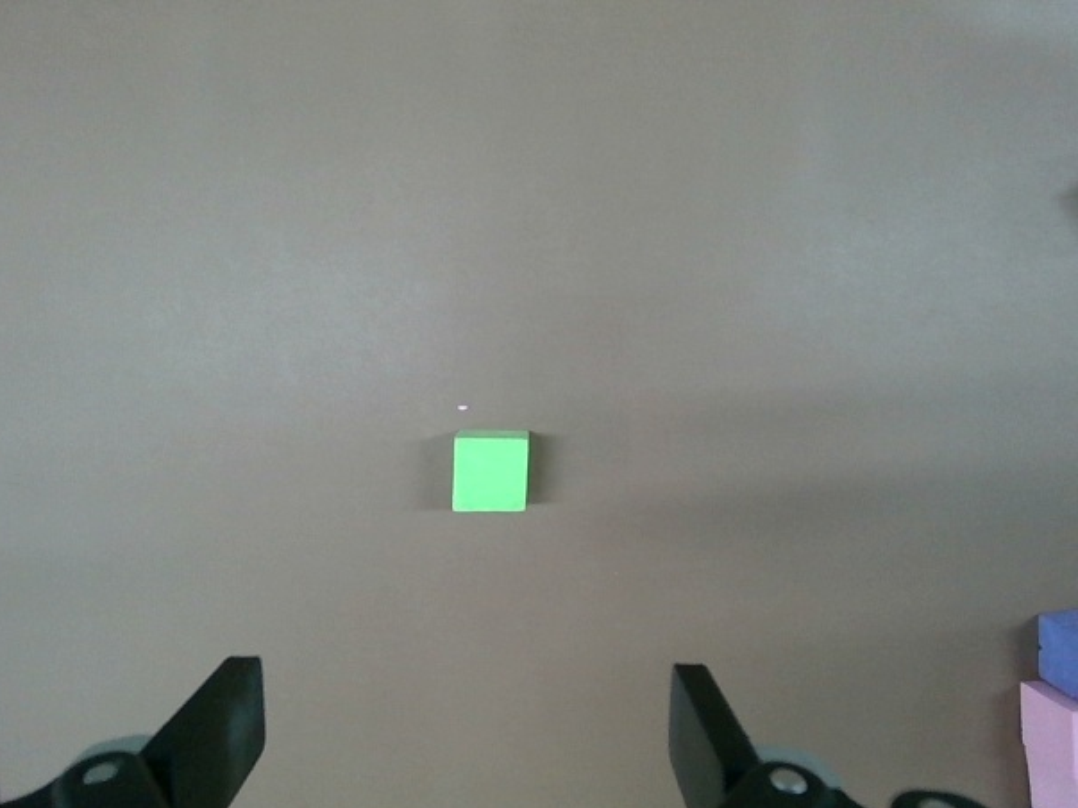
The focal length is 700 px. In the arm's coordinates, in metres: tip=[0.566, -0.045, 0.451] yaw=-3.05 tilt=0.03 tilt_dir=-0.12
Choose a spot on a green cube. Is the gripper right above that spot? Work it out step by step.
Green cube: at (492, 460)
Spot straight below the gripper: (514, 473)
Offset right in the picture ≈ -0.018 m
Offset up in the picture ≈ 0.012 m
Picture right, in the arm's axes = (cos(yaw), sin(yaw)) = (cos(-3.05), sin(-3.05)) = (-0.996, -0.091)
Picture up, in the arm's axes = (-sin(yaw), cos(yaw)) = (0.091, -0.996)
Move = offset right × picture right + offset up × picture up = -0.018 × (-0.996, -0.091) + 0.012 × (0.091, -0.996) = (0.019, -0.010) m
New position = tip + move = (0.566, -0.045) + (0.019, -0.010) = (0.585, -0.055) m
Distance to move = √(0.019² + (-0.010)²) = 0.021 m
Lined up (within 0.02 m)? 0.021 ≥ 0.02, so no
